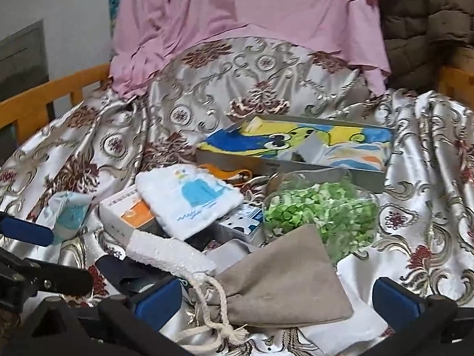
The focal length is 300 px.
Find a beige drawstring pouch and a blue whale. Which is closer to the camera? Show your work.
Beige drawstring pouch: pixel (286, 278), depth ≈ 27.4 cm
Blue whale: pixel (192, 199), depth ≈ 35.7 cm
Depths: 27.4 < 35.7
Closer to the camera: beige drawstring pouch
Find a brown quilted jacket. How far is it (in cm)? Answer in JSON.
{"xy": [455, 0], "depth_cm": 53.2}
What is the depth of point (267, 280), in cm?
26.9
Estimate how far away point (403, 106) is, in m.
0.65
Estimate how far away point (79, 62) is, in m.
1.14
